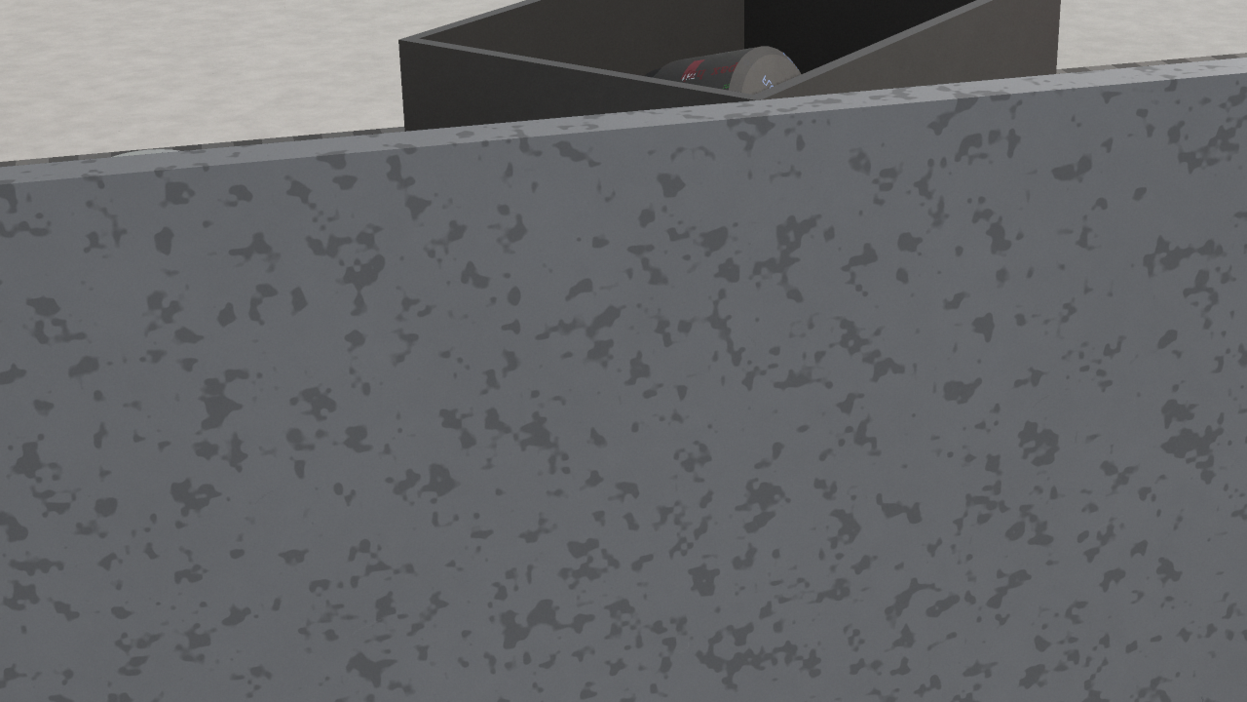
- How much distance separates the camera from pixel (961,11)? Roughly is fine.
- approx. 1.2 m
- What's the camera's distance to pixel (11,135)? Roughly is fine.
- approx. 4.0 m
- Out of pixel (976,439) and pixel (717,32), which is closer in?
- pixel (976,439)
